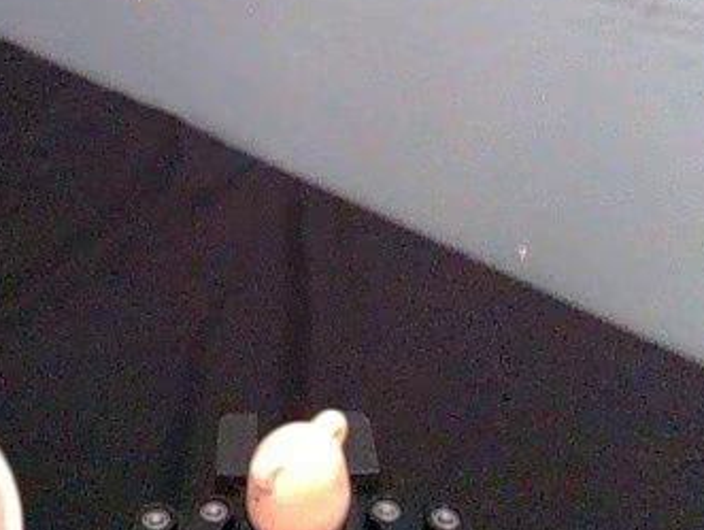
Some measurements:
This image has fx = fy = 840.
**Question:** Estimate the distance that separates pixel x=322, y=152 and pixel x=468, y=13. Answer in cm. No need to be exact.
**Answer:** 14 cm

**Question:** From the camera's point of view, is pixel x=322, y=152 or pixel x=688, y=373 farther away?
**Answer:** pixel x=322, y=152

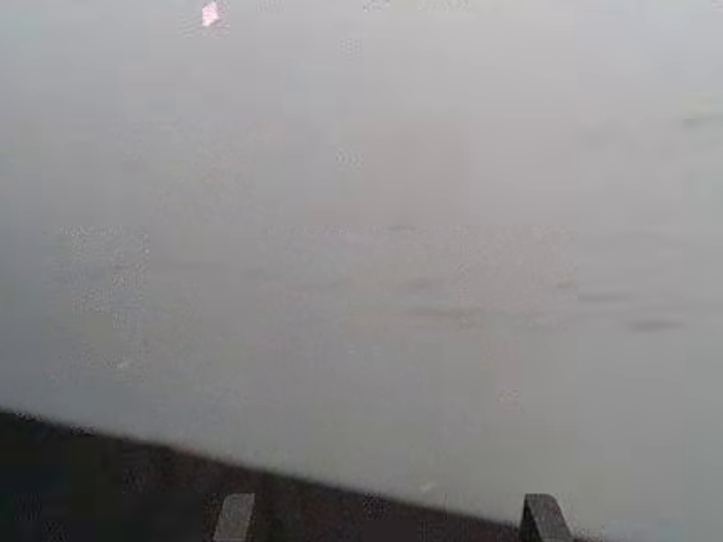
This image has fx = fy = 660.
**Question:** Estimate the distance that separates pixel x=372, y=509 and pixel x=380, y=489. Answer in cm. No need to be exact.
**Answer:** 3 cm

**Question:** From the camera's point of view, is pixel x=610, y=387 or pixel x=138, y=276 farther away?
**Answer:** pixel x=138, y=276

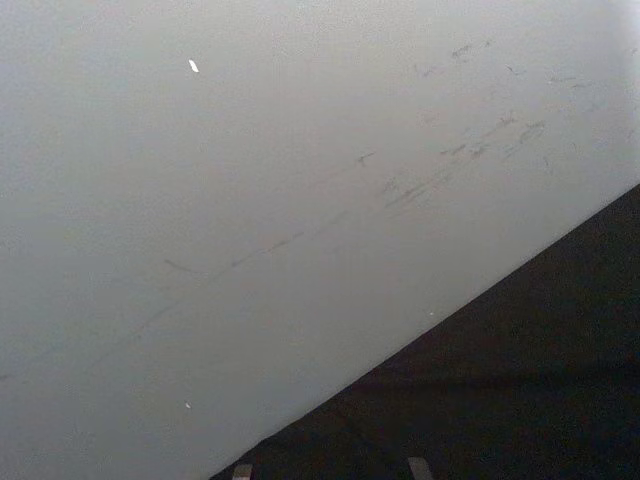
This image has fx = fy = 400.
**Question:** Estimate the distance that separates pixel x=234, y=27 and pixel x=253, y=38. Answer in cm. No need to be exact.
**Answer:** 2 cm

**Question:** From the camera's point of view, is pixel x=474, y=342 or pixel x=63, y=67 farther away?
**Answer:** pixel x=474, y=342

